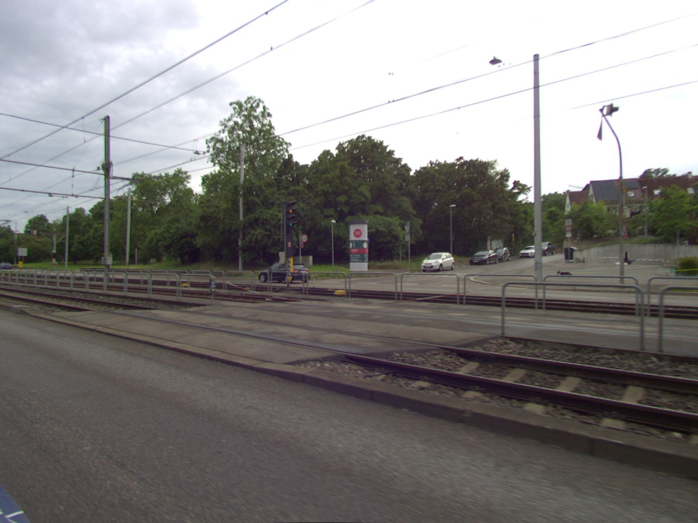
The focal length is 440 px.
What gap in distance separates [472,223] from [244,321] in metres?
46.2

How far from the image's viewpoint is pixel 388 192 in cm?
4660

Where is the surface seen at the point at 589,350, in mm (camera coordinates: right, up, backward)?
(3552, -1278, -6674)

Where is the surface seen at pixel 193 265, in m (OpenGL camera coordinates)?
(-17.57, -0.39, -48.31)

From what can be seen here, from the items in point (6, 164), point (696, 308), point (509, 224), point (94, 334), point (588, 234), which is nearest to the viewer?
point (94, 334)

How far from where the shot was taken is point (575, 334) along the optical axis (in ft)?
25.8

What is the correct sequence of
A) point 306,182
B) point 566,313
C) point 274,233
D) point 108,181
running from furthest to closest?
1. point 306,182
2. point 274,233
3. point 108,181
4. point 566,313

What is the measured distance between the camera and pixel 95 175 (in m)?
28.7

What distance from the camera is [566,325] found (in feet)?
29.6

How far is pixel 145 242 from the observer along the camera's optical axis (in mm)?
67379

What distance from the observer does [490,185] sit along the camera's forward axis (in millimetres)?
54879

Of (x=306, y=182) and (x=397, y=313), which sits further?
(x=306, y=182)

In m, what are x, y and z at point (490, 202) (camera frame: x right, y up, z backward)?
(17.43, 7.05, -54.72)

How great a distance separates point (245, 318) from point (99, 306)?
8370mm

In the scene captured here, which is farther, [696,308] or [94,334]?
[696,308]

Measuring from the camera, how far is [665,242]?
56.2m

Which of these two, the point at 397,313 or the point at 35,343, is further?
the point at 397,313

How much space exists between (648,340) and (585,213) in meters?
71.5

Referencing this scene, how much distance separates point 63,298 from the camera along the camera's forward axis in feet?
67.4

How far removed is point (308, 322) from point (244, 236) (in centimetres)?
3137

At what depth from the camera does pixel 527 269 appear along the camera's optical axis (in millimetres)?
38964

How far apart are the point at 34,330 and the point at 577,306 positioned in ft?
47.9

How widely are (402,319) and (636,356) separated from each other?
4.68 meters
